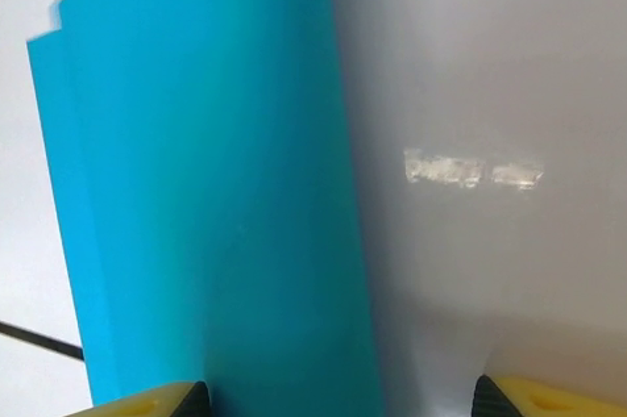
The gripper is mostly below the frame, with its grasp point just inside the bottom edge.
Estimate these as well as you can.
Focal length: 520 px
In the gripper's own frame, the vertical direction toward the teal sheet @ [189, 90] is up.
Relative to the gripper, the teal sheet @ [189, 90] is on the left.
